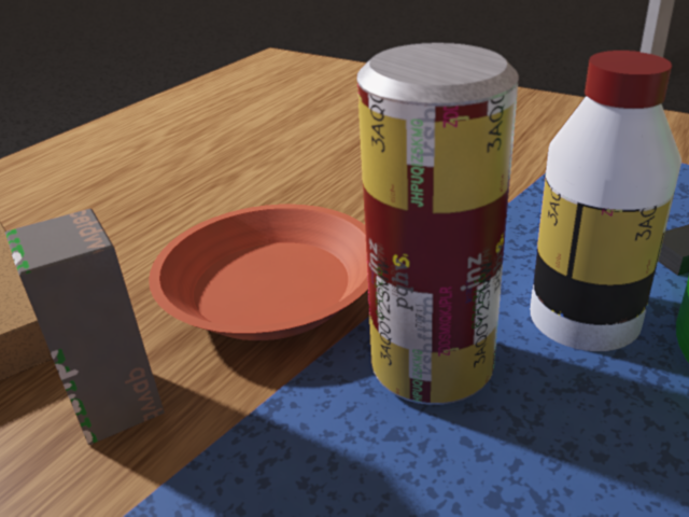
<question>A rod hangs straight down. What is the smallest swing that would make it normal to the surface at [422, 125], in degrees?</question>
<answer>Approx. 90°</answer>
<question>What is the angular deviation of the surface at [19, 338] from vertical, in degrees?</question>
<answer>Approx. 0°</answer>
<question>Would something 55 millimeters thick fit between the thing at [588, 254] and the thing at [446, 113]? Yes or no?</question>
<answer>No</answer>
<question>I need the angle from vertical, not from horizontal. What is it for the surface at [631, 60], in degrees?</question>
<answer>Approx. 90°</answer>
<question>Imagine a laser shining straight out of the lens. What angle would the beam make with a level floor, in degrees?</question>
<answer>Approx. 33°</answer>
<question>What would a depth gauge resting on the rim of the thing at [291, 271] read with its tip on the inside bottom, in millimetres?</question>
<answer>Approx. 15 millimeters</answer>
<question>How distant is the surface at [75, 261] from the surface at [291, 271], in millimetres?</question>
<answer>Approx. 133 millimeters</answer>
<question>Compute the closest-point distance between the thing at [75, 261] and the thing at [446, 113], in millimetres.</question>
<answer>Approx. 87 millimeters</answer>
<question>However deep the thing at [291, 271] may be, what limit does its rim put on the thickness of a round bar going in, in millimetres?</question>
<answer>Approx. 104 millimeters</answer>
